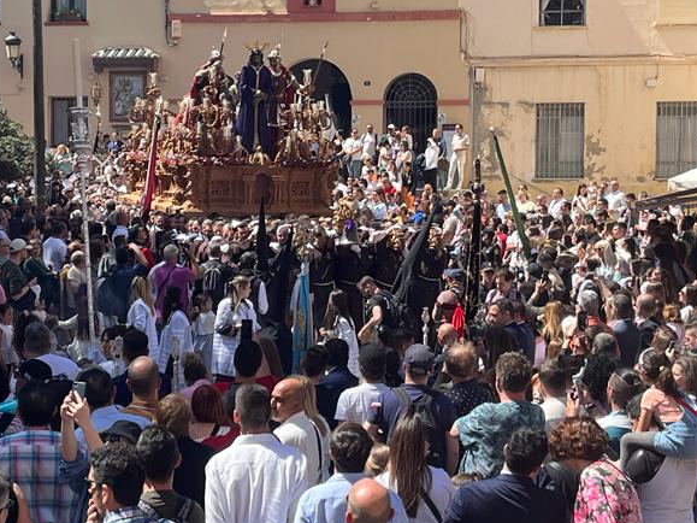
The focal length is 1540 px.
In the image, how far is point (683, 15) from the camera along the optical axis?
115 ft

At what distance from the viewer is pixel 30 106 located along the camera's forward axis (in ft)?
129

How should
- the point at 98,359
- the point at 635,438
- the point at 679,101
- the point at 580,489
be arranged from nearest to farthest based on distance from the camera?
the point at 580,489, the point at 635,438, the point at 98,359, the point at 679,101

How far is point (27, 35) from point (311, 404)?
108 feet

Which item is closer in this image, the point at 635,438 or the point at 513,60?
the point at 635,438

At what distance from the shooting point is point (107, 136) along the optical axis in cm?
3554

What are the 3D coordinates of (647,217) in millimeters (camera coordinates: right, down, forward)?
(5003, -738, 25981)

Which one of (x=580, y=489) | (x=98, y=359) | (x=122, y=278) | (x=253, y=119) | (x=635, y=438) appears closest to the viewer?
(x=580, y=489)

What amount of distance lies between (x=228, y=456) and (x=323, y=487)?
72 centimetres

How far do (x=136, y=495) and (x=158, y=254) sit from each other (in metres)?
14.6

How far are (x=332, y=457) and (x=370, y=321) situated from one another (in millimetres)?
7696

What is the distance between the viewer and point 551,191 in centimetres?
3529

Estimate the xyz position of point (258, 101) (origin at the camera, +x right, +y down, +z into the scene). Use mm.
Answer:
(-1498, -2647, 25567)

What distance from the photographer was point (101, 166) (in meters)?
30.1

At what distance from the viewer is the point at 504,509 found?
663 centimetres

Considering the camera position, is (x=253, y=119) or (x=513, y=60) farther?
(x=513, y=60)

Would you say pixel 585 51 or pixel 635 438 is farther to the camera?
pixel 585 51

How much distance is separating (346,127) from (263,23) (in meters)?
3.32

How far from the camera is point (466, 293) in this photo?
50.7ft

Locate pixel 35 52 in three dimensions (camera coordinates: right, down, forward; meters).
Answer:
(-5.29, -3.53, 25.93)

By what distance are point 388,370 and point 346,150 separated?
75.0ft

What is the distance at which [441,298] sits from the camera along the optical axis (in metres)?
13.5

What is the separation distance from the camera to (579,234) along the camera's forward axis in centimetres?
2341
